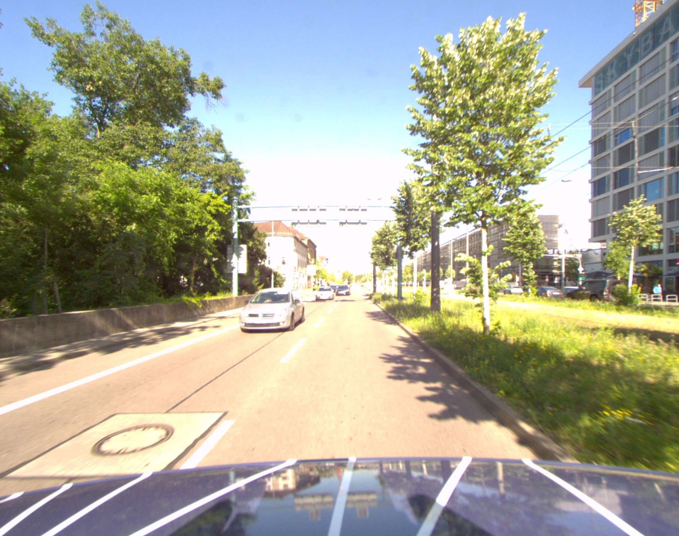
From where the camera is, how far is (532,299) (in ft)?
84.3

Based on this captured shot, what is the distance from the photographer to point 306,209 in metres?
23.5

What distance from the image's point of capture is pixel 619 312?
15.3 metres

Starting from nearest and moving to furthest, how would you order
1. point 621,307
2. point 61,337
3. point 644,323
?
point 61,337 < point 644,323 < point 621,307

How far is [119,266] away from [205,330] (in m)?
3.88

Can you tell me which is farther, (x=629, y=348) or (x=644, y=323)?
(x=644, y=323)

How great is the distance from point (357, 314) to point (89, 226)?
41.1 feet

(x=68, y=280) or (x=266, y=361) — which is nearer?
(x=266, y=361)

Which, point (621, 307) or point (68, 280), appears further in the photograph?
point (621, 307)

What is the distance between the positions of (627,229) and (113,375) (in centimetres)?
2278

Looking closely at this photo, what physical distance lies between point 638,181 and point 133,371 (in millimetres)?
58112

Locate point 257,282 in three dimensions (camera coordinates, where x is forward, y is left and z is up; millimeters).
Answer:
(28952, 6900, -1289)

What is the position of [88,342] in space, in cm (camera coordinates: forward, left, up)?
(968, 699, -210)

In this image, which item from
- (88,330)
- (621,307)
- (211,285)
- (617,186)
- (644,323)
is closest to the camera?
(88,330)

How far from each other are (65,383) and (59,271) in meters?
10.3

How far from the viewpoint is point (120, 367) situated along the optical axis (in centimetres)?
743

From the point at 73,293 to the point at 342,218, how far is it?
49.3 feet

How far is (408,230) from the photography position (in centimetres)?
1762

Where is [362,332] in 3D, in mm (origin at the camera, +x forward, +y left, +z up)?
(11800, -824, -2261)

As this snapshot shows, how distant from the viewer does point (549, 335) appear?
330 inches

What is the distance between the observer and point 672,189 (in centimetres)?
3873

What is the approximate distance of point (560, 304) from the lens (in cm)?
2165

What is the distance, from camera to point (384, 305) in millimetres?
21102
